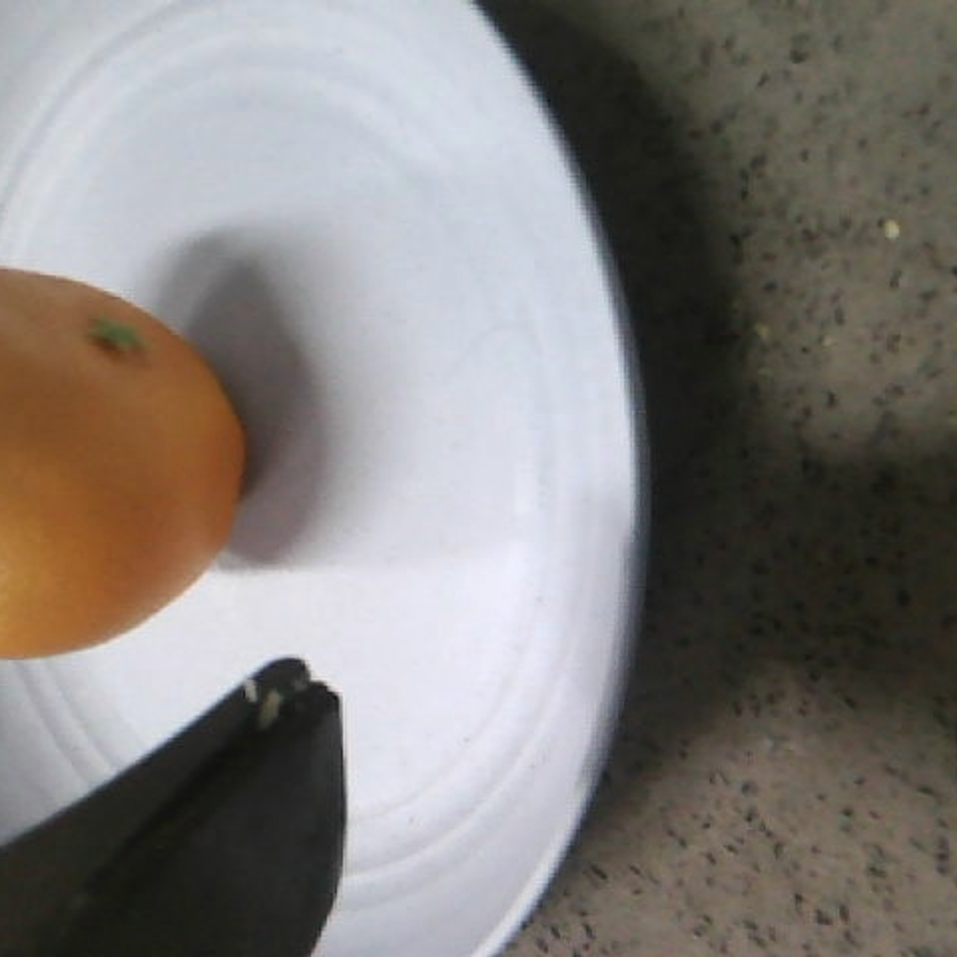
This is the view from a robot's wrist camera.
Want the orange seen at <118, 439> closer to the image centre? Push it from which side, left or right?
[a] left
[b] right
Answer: a
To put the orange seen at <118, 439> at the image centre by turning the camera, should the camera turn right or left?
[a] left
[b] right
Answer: a
